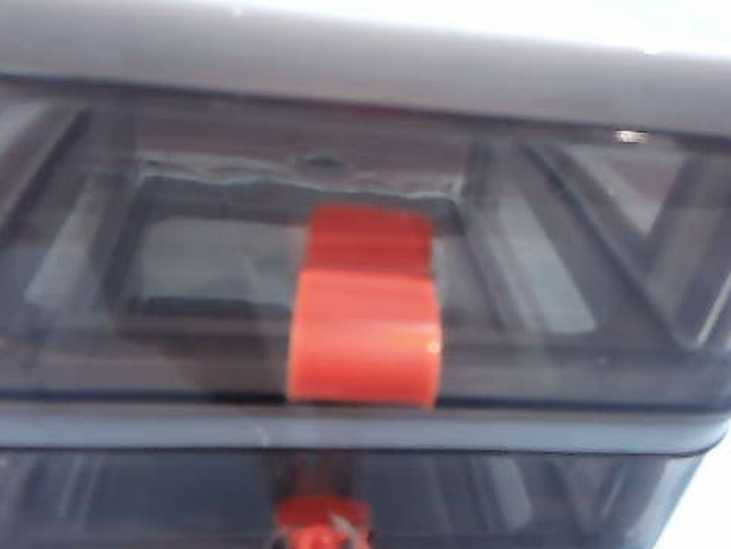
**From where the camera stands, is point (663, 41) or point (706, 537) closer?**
Between point (663, 41) and point (706, 537), the one closer to the camera is point (663, 41).

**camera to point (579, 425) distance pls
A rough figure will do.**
In camera coordinates, point (579, 425) has a depth of 11 cm.

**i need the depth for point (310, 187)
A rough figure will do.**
The estimated depth of point (310, 187) from the camera is 9 cm.

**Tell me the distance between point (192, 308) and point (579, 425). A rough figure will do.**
The real-world distance between point (192, 308) and point (579, 425) is approximately 6 cm.

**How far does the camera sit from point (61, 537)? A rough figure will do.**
Point (61, 537) sits 11 cm from the camera.

